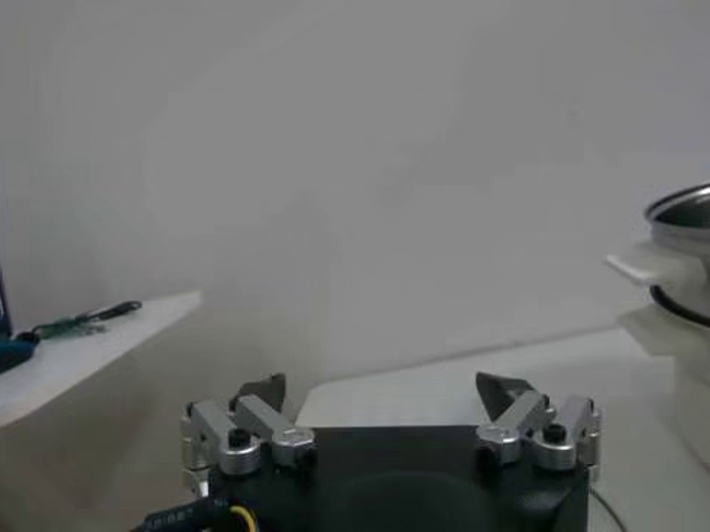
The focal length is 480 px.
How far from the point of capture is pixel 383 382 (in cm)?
71.2

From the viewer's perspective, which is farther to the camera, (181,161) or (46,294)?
(46,294)

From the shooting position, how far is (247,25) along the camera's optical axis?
69.2 centimetres

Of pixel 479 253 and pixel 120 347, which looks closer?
pixel 120 347

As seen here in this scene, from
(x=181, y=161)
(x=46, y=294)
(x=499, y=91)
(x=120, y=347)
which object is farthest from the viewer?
(x=46, y=294)

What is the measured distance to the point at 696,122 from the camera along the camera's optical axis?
2.107 ft

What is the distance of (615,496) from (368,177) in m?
0.50

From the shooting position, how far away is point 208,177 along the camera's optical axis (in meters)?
0.74

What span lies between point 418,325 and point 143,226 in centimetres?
47.3

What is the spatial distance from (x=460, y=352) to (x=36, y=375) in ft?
1.83

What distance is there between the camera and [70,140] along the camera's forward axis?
76.3cm

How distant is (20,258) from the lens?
819mm

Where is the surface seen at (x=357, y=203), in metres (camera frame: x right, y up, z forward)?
(0.004, 0.095, 0.722)

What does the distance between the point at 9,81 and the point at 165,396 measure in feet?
1.88

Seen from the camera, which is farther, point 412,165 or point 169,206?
point 169,206

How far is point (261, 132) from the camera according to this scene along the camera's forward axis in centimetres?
71.9

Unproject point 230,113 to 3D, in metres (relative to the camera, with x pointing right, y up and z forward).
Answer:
(-0.188, 0.230, 0.720)

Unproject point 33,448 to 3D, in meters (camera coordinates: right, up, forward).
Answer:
(-0.619, -0.352, 0.906)

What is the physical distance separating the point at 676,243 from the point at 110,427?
916 mm

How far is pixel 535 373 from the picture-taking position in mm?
631

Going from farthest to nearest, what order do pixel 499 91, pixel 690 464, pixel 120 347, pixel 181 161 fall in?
pixel 181 161, pixel 499 91, pixel 120 347, pixel 690 464

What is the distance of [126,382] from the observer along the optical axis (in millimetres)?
842

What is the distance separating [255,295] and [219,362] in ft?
0.46
